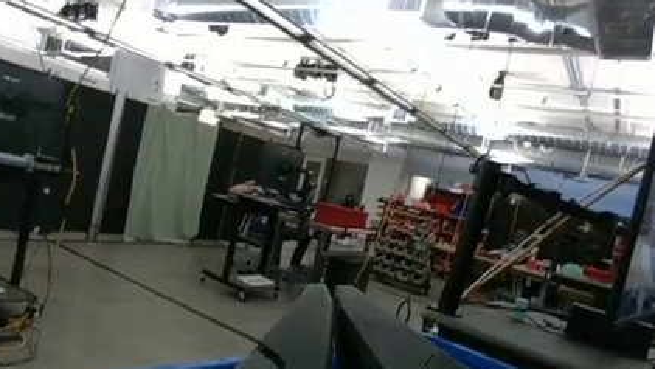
(1) From this vantage point, how far off is point (45, 137)?
Solution: around 3.28 meters
(2) how far between point (45, 137) and point (356, 344)
Solution: around 3.74 meters
(3) Determine whether point (11, 338) is positioned at a distance of less than 6 meters from the camera.
Solution: yes
